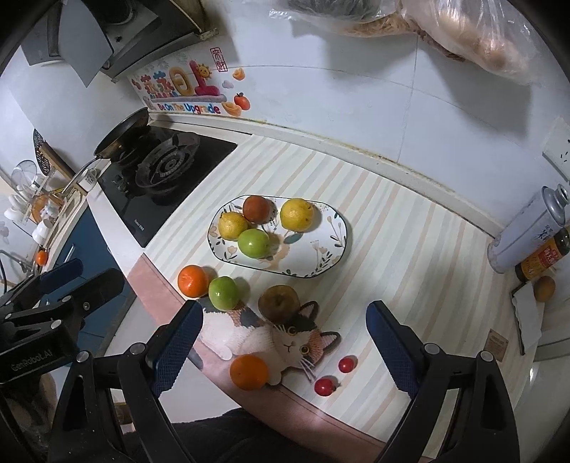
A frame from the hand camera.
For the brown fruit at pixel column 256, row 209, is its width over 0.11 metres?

No

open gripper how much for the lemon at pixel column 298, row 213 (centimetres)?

~5.9 centimetres

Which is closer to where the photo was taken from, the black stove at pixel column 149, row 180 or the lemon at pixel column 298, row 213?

The lemon

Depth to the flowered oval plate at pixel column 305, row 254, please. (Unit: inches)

~15.8 inches

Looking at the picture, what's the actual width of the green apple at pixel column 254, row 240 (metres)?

~0.057 metres

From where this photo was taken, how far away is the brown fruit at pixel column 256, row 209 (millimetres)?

~412 millimetres

